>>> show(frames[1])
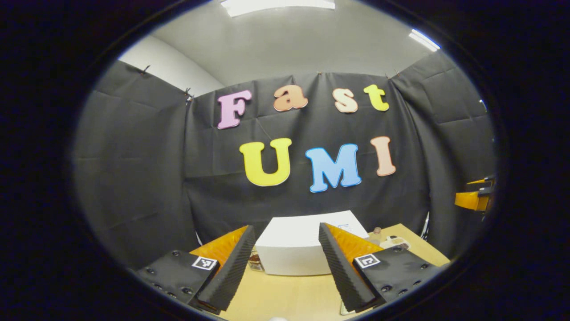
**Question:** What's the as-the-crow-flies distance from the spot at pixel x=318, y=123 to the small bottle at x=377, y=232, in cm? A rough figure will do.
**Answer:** 85

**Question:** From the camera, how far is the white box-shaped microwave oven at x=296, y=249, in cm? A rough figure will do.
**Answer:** 44

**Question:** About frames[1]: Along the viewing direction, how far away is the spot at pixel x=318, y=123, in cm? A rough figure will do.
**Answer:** 95

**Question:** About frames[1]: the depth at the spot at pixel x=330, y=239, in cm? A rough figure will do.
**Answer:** 10

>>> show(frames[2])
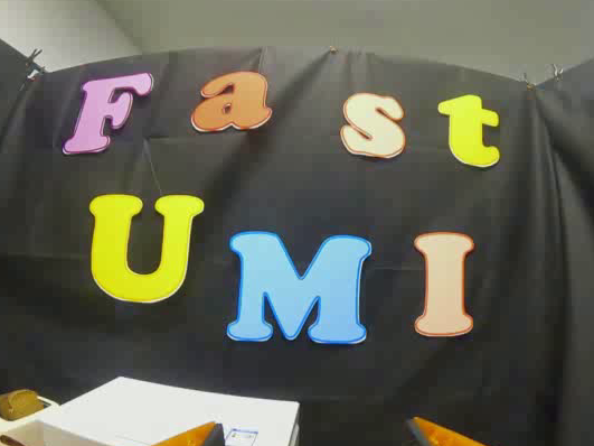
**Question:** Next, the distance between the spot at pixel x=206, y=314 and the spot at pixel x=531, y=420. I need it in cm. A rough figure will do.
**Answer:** 98

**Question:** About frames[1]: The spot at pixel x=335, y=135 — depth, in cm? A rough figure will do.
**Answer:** 94

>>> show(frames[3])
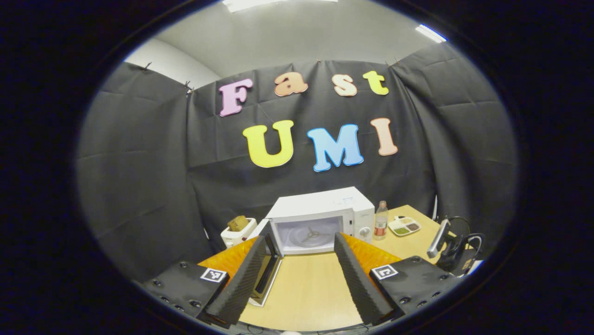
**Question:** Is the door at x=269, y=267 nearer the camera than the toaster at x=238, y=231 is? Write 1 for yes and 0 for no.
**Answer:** 1

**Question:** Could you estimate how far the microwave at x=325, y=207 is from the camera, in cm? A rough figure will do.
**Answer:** 59

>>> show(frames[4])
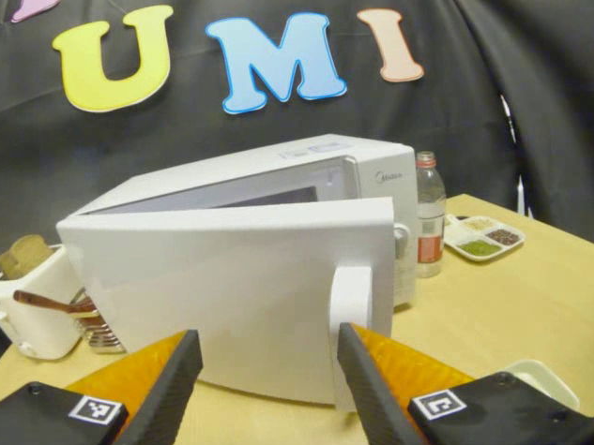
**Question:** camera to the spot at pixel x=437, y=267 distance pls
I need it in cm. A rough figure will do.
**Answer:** 51

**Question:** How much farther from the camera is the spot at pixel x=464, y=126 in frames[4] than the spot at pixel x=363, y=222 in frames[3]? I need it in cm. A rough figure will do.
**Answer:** 39

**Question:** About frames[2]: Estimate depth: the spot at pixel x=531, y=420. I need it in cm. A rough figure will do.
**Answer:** 71

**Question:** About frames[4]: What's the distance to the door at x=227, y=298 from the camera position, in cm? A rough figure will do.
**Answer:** 21

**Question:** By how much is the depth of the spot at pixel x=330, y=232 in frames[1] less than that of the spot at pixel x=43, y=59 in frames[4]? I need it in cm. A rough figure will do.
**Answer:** 36

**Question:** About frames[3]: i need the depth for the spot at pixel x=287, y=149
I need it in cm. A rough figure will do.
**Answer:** 99

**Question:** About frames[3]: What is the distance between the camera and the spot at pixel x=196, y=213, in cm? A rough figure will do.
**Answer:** 89

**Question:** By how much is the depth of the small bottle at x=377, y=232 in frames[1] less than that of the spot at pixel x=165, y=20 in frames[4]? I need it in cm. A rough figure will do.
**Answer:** 14

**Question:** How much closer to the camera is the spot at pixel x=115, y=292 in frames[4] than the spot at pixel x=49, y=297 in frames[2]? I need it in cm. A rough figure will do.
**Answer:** 59

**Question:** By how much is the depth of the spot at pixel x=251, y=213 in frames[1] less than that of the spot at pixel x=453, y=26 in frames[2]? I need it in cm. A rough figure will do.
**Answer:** 77

